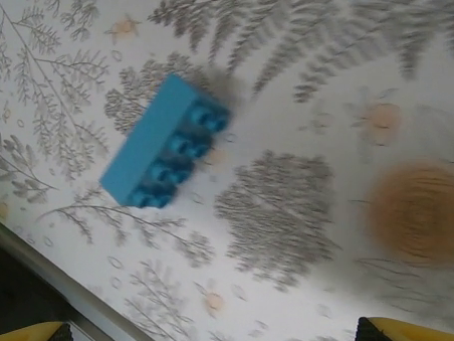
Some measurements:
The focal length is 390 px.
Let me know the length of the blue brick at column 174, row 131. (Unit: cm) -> ~6.3 centimeters
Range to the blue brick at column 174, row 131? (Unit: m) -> ~0.172 meters
